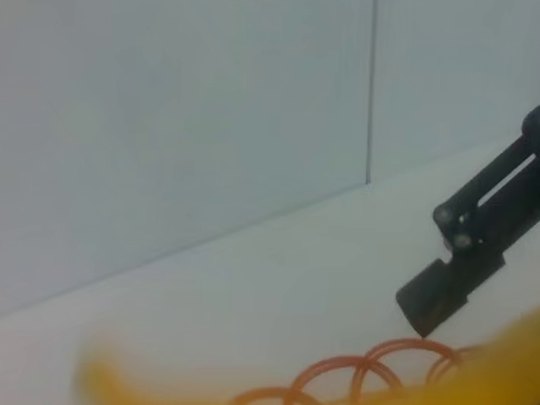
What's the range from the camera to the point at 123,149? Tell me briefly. About 50.2 cm.
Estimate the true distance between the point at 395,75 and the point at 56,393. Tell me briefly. About 38.1 cm apart.
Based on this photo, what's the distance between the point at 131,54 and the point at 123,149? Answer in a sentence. That's roughly 5.3 cm.
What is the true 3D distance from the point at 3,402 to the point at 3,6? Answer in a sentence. It's about 18.1 cm.
